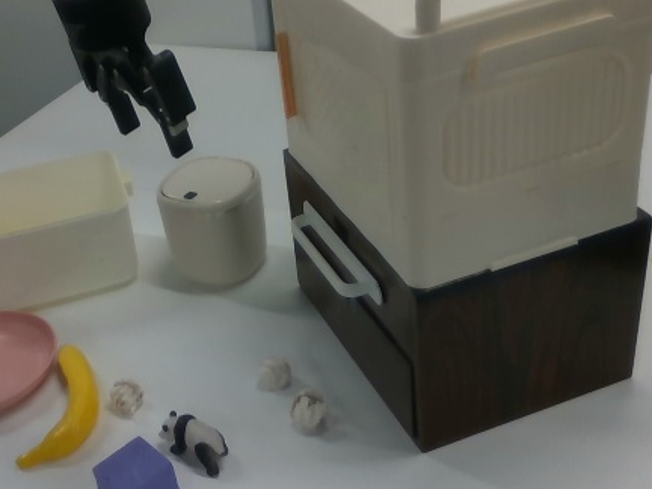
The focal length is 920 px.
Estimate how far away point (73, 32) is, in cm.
78.3
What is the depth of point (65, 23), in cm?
78.1
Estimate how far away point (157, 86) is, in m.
0.778
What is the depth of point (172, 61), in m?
0.779
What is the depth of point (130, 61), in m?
0.792
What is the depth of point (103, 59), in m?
0.829
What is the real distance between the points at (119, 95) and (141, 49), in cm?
10.5
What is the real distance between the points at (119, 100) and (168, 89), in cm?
12.2
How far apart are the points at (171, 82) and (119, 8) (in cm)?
7.4
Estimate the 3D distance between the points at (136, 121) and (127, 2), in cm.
16.0
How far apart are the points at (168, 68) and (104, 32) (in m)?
0.061
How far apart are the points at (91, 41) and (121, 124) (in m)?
0.133
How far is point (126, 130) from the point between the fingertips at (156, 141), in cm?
4.4
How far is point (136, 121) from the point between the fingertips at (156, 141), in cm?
4.5
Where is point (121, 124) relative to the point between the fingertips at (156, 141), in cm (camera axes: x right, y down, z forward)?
-3.6, -1.9, 2.1
